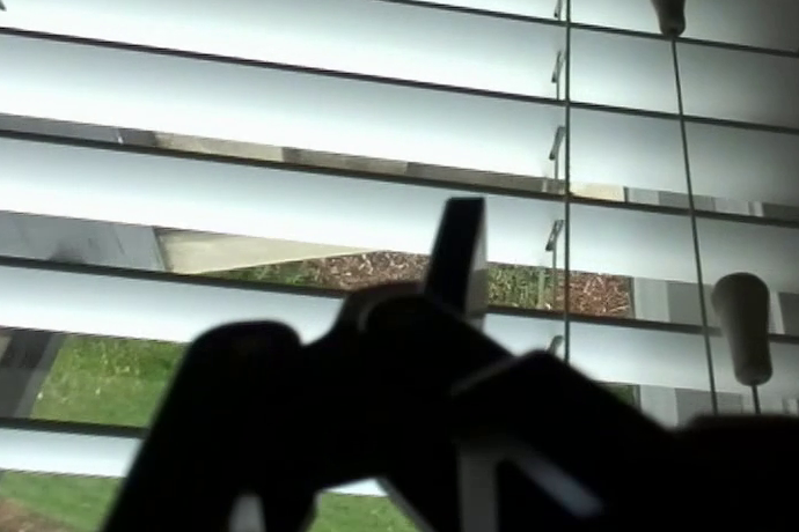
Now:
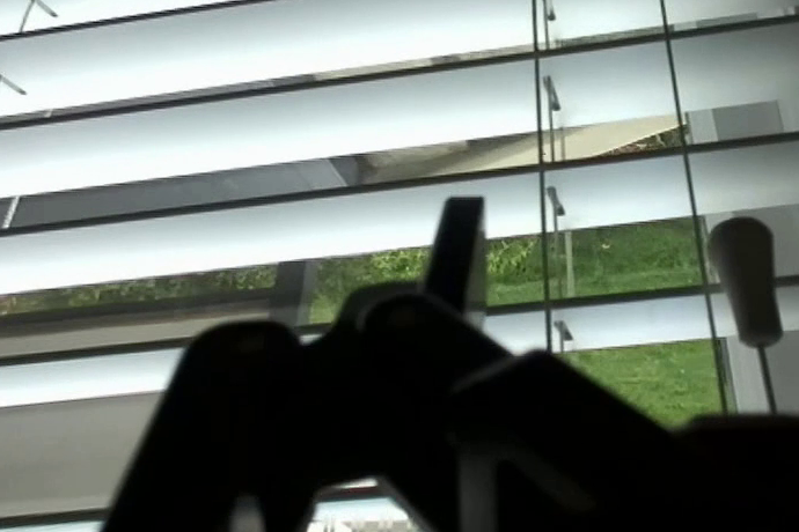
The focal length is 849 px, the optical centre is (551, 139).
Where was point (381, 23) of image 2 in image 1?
[408, 42]
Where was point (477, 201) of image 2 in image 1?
on the gripper
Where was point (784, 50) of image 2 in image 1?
[769, 154]
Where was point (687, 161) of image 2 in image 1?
[693, 222]
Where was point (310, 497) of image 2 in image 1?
on the gripper
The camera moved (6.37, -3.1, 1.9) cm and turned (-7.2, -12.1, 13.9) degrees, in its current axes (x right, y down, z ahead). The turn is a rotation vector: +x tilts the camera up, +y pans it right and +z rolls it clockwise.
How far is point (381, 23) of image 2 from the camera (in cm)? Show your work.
In image 1: (408, 42)
Lens distortion: small
Corrected for the turn = (408, 42) rotated by (7.2, 12.1, -13.9) degrees = (554, -49)
Shift in x = 554 - 381 = 173 px
Pixels from centre = 554 - 551 = 3 px
Depth = (focal length * move right - pixels from centre * move ahead) / shift = (849 * 6.37 - 3 * 1.9) / 173 = (5408.13 - 5.7) / 173 = 5402.43 / 173 = 31.2 cm
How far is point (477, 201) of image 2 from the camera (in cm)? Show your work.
In image 1: it moves with the camera, so can't triangulate
Estimated depth ≈ 15.2 cm
